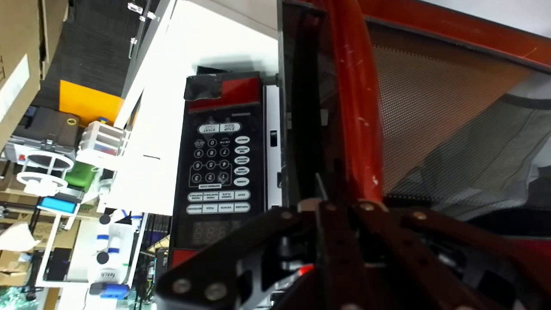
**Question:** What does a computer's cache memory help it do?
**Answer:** Access frequently used data faster

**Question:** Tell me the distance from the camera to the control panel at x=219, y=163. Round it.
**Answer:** It's about 34 cm away.

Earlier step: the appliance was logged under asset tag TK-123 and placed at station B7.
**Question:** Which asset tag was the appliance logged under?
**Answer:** The appliance was logged under asset tag TK-123.

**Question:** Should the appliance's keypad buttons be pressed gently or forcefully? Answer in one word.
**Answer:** Gently

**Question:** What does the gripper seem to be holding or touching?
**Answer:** It seems to be at the lower part of the long red handle.

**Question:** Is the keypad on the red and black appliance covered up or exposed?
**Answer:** Mostly exposed

